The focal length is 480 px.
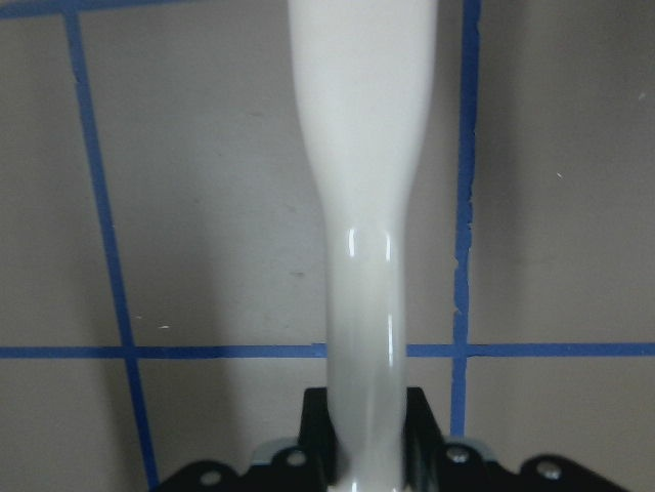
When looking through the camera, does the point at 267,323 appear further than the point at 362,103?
Yes

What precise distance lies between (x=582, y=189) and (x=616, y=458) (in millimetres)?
202

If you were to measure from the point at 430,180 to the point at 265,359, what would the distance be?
0.171 meters

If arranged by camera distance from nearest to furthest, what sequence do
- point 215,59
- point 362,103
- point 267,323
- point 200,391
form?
1. point 362,103
2. point 215,59
3. point 267,323
4. point 200,391

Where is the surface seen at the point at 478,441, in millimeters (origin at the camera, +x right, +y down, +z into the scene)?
(110, 142, 348)

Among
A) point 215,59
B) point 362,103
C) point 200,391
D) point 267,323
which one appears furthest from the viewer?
point 200,391

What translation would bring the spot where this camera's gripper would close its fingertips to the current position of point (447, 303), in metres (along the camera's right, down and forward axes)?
(0.068, -0.020, 0.159)

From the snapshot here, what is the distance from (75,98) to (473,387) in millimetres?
330

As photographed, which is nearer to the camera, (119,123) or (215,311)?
(119,123)

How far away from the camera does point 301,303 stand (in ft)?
1.083

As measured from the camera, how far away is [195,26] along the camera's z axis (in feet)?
0.935

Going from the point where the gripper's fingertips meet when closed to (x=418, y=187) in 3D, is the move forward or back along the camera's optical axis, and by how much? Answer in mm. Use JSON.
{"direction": "forward", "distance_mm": 139}

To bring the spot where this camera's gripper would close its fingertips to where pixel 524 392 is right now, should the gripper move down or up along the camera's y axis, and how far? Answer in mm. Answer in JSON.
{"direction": "down", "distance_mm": 44}

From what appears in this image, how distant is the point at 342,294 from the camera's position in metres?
0.140

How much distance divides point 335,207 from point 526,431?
0.286 m

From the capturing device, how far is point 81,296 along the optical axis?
345 millimetres

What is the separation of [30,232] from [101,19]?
0.154 metres

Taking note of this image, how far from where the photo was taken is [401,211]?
0.139m

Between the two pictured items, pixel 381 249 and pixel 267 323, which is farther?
pixel 267 323

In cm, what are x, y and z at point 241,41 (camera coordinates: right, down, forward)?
(-5.3, -12.3, 28.5)

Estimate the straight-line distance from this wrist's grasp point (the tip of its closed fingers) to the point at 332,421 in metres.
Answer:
0.024

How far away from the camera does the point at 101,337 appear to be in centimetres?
35.4

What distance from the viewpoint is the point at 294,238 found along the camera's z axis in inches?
12.49

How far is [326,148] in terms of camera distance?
5.38 inches

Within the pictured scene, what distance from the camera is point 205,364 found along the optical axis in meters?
0.352

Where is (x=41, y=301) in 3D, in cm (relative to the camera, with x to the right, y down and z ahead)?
(-21.2, 4.0, 35.0)

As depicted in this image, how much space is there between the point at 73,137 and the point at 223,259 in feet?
0.414
